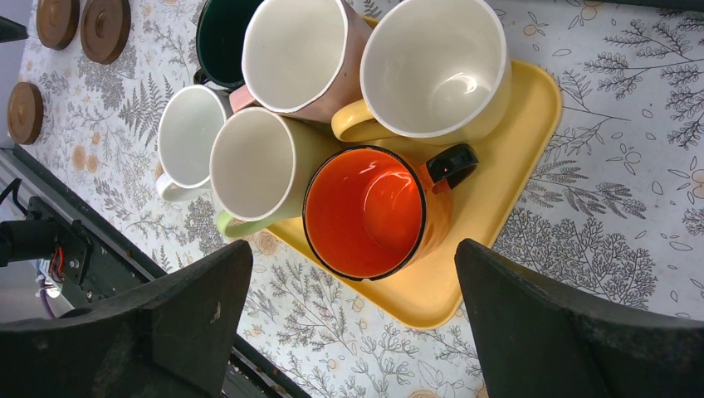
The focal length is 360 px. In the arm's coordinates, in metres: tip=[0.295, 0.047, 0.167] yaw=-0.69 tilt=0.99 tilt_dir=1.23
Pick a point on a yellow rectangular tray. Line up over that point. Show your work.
Yellow rectangular tray: pixel (417, 294)
Where the gripper would land: (430, 232)
Offset right in the image: about -0.026 m
Offset up in the image: about -0.055 m
Image right, in the arm's axes = (cos(yaw), sin(yaw)) = (cos(-0.69), sin(-0.69)) = (0.771, -0.637)
Image up, in the arm's axes = (-sin(yaw), cos(yaw)) = (0.637, 0.771)
Move = offset right * image right + offset up * image up = -0.026 * (0.771, -0.637) + (-0.055) * (0.637, 0.771) = (-0.055, -0.026) m
Goal = tip + move = (0.295, 0.047) + (-0.055, -0.026) = (0.240, 0.021) m
Distance to move = sqrt((-0.055)^2 + (-0.026)^2) = 0.061 m
Lined up to begin with (within 0.02 m)? 0.061 >= 0.02, so no
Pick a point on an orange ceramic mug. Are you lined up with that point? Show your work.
Orange ceramic mug: pixel (377, 205)
Where the gripper would land: (430, 232)
Offset right in the image: about -0.058 m
Offset up in the image: about 0.021 m
Image right, in the arm's axes = (cos(yaw), sin(yaw)) = (cos(-0.69), sin(-0.69)) = (0.771, -0.637)
Image up, in the arm's axes = (-sin(yaw), cos(yaw)) = (0.637, 0.771)
Move = offset right * image right + offset up * image up = -0.058 * (0.771, -0.637) + 0.021 * (0.637, 0.771) = (-0.031, 0.053) m
Goal = tip + move = (0.295, 0.047) + (-0.031, 0.053) = (0.264, 0.100) m
Distance to move = sqrt((-0.031)^2 + 0.053^2) = 0.061 m
Lined up (within 0.02 m)? 0.061 >= 0.02, so no
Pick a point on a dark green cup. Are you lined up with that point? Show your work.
Dark green cup: pixel (223, 66)
Where the gripper would land: (430, 232)
Offset right in the image: about -0.169 m
Offset up in the image: about 0.138 m
Image right, in the arm's axes = (cos(yaw), sin(yaw)) = (cos(-0.69), sin(-0.69)) = (0.771, -0.637)
Image up, in the arm's axes = (-sin(yaw), cos(yaw)) = (0.637, 0.771)
Move = offset right * image right + offset up * image up = -0.169 * (0.771, -0.637) + 0.138 * (0.637, 0.771) = (-0.042, 0.214) m
Goal = tip + move = (0.295, 0.047) + (-0.042, 0.214) = (0.253, 0.261) m
Distance to move = sqrt((-0.042)^2 + 0.214^2) = 0.218 m
Lined up (within 0.02 m)? 0.218 >= 0.02, so no
